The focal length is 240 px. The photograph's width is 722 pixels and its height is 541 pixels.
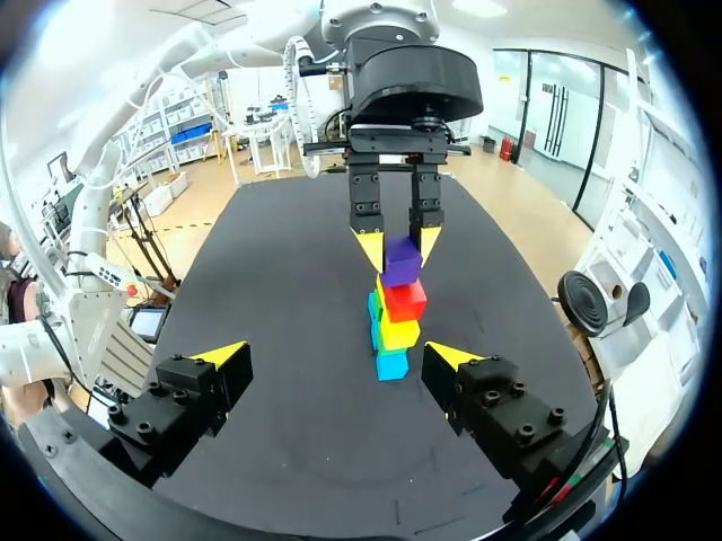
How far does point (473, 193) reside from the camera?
2.328 meters

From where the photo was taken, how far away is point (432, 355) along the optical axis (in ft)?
0.297

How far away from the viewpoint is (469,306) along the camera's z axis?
1.075 ft

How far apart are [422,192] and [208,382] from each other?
7.30 inches

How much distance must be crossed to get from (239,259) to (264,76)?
165.46 inches

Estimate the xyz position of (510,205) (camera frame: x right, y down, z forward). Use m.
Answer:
(1.842, -0.638, 2.159)

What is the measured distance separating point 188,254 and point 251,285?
1.718m

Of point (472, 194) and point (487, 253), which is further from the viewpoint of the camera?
point (472, 194)

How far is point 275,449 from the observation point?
190 millimetres

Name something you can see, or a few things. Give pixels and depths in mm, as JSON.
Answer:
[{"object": "red cubes", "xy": [406, 299], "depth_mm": 199}, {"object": "purple cube", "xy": [403, 260], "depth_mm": 186}]

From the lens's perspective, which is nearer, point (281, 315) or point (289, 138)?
point (281, 315)

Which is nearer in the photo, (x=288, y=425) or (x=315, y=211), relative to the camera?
(x=288, y=425)

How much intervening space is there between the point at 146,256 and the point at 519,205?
352.0 cm

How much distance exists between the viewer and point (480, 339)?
11.12 inches

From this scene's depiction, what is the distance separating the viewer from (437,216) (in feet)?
0.600

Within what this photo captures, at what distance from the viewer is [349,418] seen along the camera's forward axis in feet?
0.723

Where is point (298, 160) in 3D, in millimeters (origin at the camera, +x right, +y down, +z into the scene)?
(-661, -1421, 3067)

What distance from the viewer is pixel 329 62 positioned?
0.426 feet
